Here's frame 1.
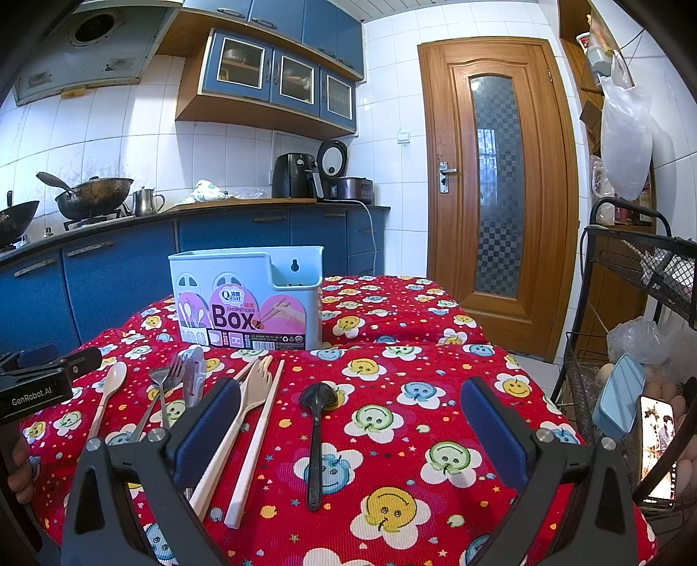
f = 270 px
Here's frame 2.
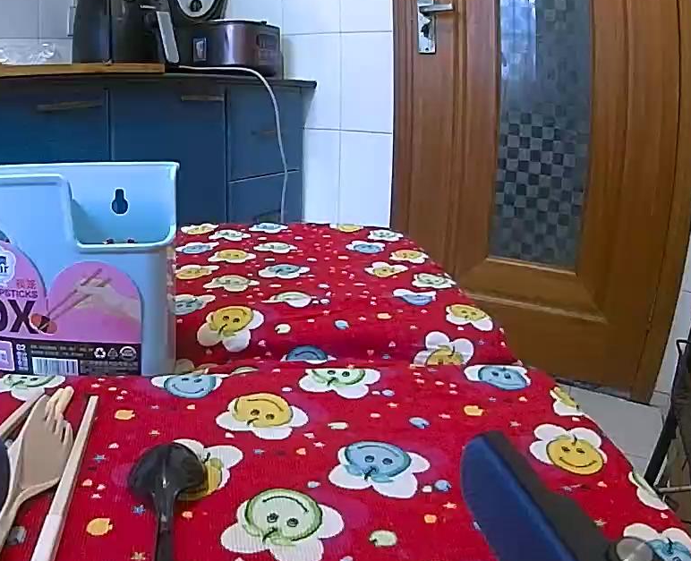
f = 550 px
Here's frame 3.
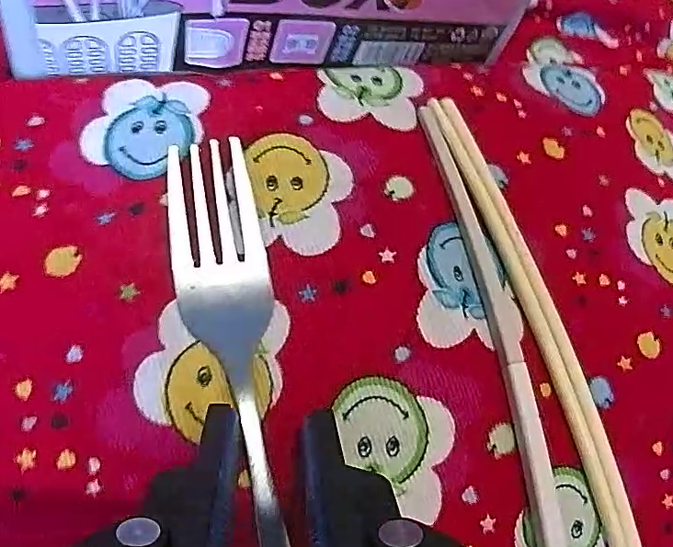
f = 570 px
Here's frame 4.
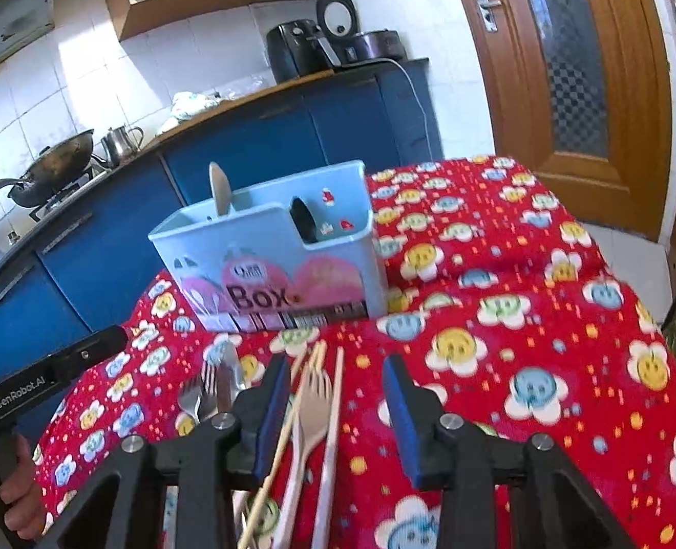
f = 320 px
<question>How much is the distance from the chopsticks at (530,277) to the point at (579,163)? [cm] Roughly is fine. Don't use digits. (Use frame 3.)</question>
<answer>six centimetres</answer>
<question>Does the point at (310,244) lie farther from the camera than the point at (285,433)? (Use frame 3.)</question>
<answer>yes</answer>
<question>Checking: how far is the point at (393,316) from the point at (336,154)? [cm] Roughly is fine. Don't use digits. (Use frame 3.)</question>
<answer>five centimetres</answer>
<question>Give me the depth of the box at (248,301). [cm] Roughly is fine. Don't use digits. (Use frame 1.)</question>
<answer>twenty-seven centimetres</answer>
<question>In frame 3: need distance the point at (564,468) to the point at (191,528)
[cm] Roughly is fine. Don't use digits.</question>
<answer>ten centimetres</answer>
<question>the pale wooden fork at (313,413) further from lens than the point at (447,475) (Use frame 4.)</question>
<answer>yes</answer>
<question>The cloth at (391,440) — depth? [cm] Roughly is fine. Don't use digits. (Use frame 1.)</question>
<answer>fifteen centimetres</answer>
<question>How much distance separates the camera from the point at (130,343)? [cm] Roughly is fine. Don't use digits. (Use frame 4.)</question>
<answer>thirty-two centimetres</answer>
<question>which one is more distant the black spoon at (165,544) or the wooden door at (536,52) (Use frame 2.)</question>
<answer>the wooden door</answer>
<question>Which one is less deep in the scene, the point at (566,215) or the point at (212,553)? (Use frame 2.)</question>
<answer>the point at (212,553)</answer>
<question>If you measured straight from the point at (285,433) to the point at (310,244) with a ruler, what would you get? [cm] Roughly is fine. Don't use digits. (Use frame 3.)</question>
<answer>five centimetres</answer>
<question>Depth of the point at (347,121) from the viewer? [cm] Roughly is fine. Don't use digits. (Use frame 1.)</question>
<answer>one hundred forty-five centimetres</answer>
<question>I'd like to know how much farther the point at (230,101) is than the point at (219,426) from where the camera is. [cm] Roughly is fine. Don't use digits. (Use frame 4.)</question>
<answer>sixty-one centimetres</answer>
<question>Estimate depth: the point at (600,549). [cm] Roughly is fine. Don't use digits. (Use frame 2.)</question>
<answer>seven centimetres</answer>
